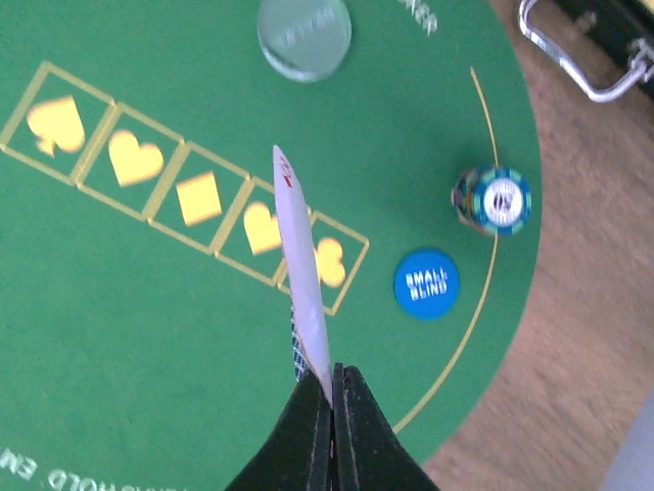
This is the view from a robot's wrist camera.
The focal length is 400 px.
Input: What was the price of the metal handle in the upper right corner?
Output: The photo cannot show that.
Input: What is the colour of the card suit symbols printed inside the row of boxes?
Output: The card suit symbols are yellow.
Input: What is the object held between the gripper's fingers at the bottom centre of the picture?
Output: It is a playing card.
Input: Compute the depth of the grey disc near (304, 36) in camera coordinates. Use a full sentence.
Output: Measured from the camera, the grey disc near (304, 36) is 25.6cm away.
Input: In this photo, does the spot near (495, 199) lie less than 10cm from the point the shot was taken from? Yes or no?
Output: no
